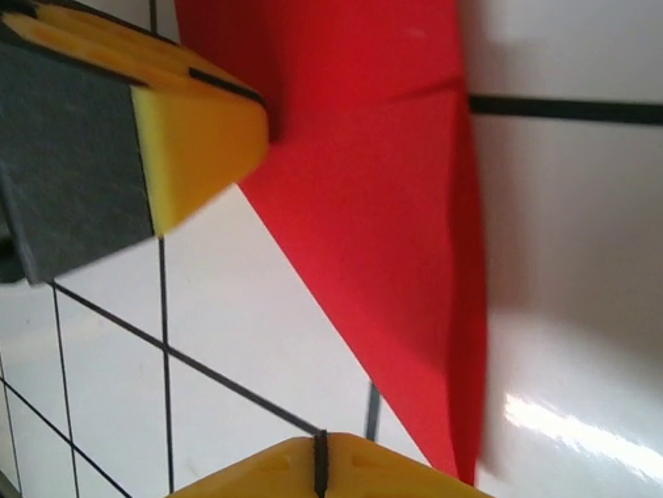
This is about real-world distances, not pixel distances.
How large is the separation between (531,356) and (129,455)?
0.210m

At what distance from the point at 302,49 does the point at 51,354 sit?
23.9 cm

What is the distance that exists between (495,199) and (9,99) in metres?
0.102

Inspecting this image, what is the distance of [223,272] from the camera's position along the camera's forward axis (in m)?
0.175

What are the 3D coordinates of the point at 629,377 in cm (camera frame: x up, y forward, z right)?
(-2.5, 10.3, 5.9)

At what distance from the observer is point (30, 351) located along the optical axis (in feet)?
0.996

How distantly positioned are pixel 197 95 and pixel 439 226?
63 mm

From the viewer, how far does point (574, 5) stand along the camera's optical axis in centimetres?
9.8

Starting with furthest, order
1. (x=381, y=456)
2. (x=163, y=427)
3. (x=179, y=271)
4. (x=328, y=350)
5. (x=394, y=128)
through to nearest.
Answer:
(x=163, y=427) > (x=179, y=271) > (x=328, y=350) > (x=394, y=128) > (x=381, y=456)

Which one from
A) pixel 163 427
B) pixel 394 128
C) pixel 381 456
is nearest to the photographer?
pixel 381 456

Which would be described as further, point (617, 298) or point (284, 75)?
point (284, 75)

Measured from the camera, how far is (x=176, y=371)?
0.205m

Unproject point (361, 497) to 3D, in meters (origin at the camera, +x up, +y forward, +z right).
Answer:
(-0.033, 0.068, 0.004)

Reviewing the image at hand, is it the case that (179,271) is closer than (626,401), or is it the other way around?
(626,401)

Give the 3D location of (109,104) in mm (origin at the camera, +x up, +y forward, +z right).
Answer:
(30, 107, -46)

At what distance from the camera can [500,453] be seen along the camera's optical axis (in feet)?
0.402

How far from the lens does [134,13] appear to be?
180 millimetres

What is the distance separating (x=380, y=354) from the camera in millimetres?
138

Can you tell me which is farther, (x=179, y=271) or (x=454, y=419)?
(x=179, y=271)

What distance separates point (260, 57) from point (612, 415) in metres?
0.123

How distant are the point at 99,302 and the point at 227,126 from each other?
0.487 ft

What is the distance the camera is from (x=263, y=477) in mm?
73

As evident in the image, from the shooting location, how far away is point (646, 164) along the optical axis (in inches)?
3.75
